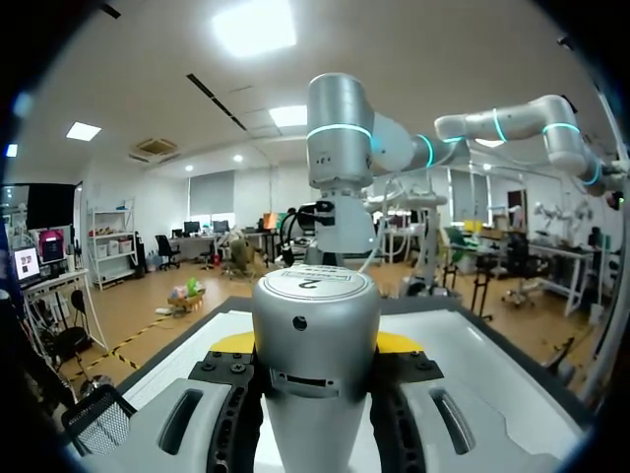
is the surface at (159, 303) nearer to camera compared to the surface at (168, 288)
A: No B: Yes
B
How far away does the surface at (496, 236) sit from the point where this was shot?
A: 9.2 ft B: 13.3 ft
A
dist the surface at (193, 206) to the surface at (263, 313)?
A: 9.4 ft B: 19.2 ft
B
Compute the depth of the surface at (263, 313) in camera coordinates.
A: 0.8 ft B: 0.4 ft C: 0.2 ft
C
